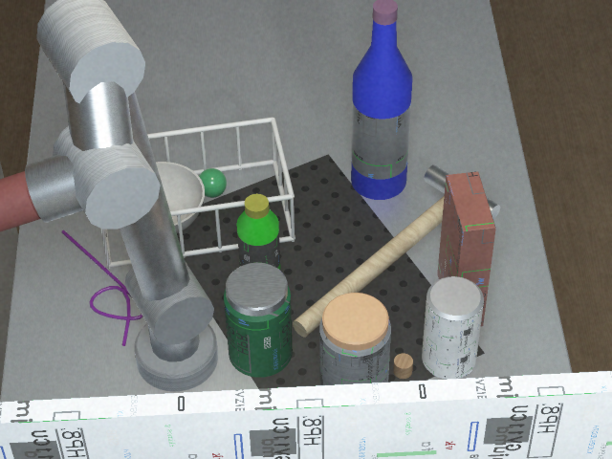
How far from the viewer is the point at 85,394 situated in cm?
168.7

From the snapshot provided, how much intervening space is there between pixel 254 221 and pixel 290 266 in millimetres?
115

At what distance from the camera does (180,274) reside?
157.2 centimetres

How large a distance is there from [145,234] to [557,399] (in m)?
0.549

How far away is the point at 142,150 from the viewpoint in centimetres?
141.2

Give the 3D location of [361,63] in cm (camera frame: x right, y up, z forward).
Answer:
(7.0, 20.8, 176.2)

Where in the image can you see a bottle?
(258, 232)

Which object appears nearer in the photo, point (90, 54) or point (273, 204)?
point (90, 54)

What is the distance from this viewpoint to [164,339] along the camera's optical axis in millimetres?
1610

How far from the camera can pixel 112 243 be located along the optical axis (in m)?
1.849

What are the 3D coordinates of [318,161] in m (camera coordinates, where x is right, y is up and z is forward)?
(0.018, 0.095, 1.946)

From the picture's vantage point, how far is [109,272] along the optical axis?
5.938 feet

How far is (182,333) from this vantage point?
63.70 inches

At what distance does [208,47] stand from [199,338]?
0.583m

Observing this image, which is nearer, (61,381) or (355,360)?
(355,360)

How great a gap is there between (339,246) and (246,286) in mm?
249

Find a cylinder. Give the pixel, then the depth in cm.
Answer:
(403,365), 168.4 cm

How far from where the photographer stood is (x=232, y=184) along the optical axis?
191.9 cm

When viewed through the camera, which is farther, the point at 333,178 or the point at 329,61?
the point at 329,61
